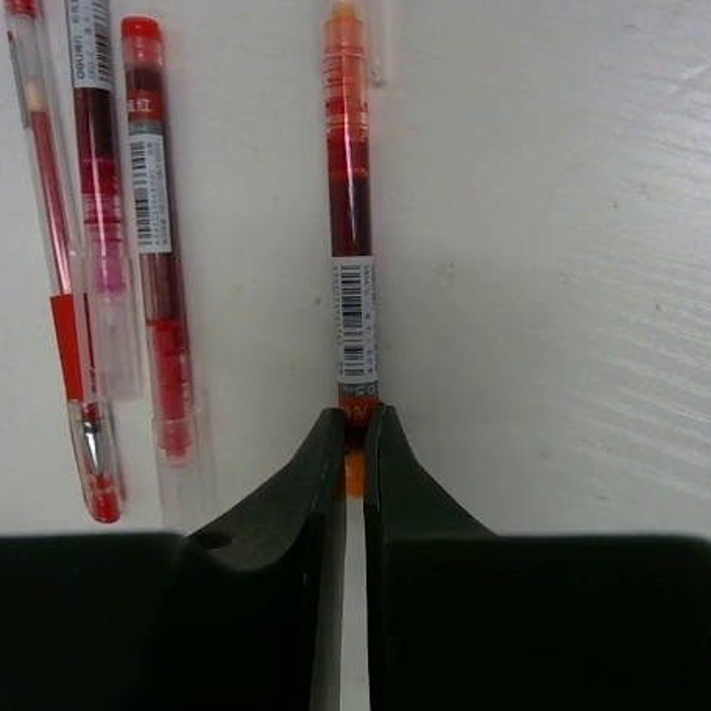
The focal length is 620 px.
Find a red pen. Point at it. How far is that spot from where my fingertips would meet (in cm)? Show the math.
Where the fingertips would meet: pixel (363, 421), depth ≈ 14.9 cm
Red pen: pixel (161, 278), depth ≈ 16.0 cm
Ahead = object depth − fingertip depth = 16.0 − 14.9 = 1.1 cm
Right of the fingertips ≈ -5.3 cm
Down from the fingertips ≈ -3.6 cm
Total distance = √(ahead² + right² + down²) = √(1.1² + (-5.3)² + (-3.6)²) = 6.5 cm
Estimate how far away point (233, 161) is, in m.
0.155
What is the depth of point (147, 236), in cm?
15.8
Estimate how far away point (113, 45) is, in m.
0.162
